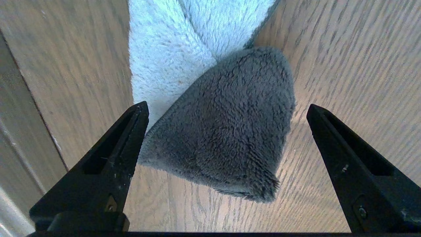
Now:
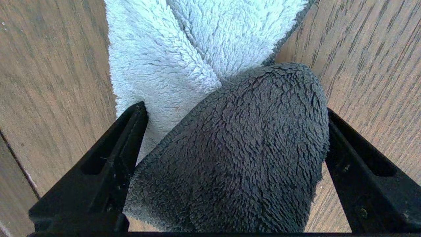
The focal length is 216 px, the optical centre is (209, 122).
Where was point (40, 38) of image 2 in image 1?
[71, 24]
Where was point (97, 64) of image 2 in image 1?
[115, 45]
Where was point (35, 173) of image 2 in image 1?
[60, 138]
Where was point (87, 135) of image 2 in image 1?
[105, 105]
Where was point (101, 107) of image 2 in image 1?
[117, 80]
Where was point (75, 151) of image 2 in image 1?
[94, 118]
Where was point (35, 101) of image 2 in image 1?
[64, 76]
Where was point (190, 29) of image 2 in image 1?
[190, 18]
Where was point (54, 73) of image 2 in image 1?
[80, 52]
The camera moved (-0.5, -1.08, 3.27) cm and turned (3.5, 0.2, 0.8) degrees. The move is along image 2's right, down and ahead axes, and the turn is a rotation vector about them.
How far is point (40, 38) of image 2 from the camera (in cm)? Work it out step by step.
In image 1: (71, 24)
Lens distortion: small
With the camera's turn undone = (71, 24) rotated by (-3.5, -0.2, -0.8) degrees = (72, 41)
Parallax in x = 72 - 40 = 32 px
Pixels from centre = 72 - 209 = -137 px
Depth = (focal length * move right - pixels from centre * move ahead) / parallax = (216 * (-0.5) - (-137) * 3.27) / 32 = (-108 - (-447.99)) / 32 = 339.99 / 32 = 10.6 cm
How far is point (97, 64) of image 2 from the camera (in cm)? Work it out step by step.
In image 1: (115, 45)
Lens distortion: small
With the camera's turn undone = (115, 45) rotated by (-3.5, -0.2, -0.8) degrees = (115, 61)
Parallax in x = 115 - 97 = 18 px
Pixels from centre = 115 - 209 = -94 px
Depth = (focal length * move right - pixels from centre * move ahead) / parallax = (216 * (-0.5) - (-94) * 3.27) / 18 = (-108 - (-307.38)) / 18 = 199.38 / 18 = 11.1 cm
